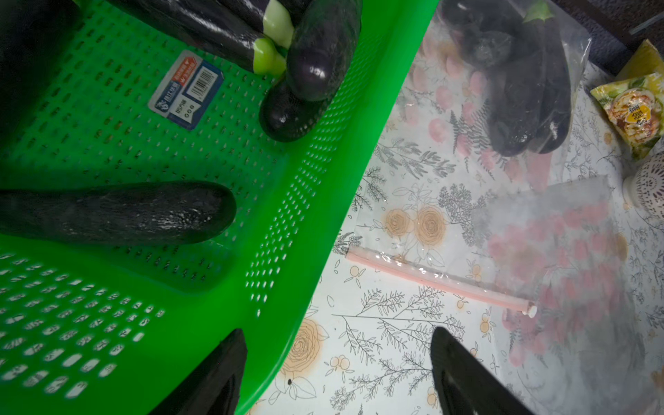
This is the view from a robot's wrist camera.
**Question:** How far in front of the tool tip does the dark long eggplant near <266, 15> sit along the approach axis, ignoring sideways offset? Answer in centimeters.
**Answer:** 15 centimeters.

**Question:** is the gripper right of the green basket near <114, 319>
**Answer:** Yes.

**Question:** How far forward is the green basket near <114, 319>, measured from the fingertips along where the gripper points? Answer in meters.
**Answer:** 0.03 meters or so.

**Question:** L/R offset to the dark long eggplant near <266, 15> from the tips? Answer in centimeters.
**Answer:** 5 centimeters left to line up with the dark long eggplant near <266, 15>.

